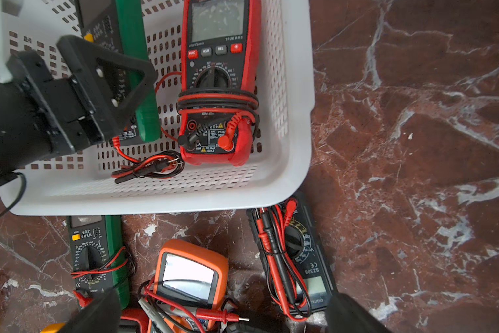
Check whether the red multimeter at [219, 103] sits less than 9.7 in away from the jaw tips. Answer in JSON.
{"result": true}
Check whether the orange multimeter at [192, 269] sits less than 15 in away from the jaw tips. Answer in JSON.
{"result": true}
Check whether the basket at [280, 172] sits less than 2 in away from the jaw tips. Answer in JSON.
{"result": false}
